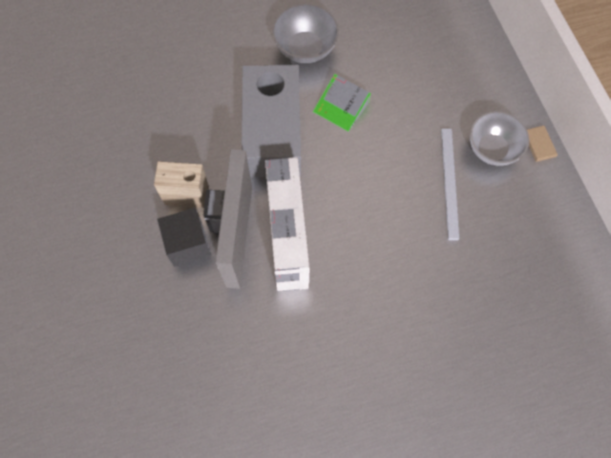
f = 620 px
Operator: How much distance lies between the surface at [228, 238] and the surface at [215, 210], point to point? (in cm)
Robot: about 8 centimeters
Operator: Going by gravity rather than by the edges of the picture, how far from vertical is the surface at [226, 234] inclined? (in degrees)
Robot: about 90 degrees
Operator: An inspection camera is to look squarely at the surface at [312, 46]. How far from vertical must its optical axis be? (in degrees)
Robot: about 0 degrees
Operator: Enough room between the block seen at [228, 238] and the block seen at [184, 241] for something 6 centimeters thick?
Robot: no
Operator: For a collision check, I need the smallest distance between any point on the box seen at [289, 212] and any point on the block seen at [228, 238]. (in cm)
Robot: about 3 centimeters
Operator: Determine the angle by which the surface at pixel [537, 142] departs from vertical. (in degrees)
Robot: about 89 degrees
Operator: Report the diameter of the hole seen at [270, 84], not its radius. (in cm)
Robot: about 4 centimeters
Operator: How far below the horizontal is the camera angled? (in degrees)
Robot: about 70 degrees
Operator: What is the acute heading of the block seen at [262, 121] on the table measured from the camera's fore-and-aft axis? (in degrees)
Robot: about 3 degrees
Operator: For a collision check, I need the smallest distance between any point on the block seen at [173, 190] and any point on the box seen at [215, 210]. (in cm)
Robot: about 1 centimeter
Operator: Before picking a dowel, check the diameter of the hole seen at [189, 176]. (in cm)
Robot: about 2 centimeters
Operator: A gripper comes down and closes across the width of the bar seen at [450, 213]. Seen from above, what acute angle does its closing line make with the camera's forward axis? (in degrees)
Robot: about 89 degrees
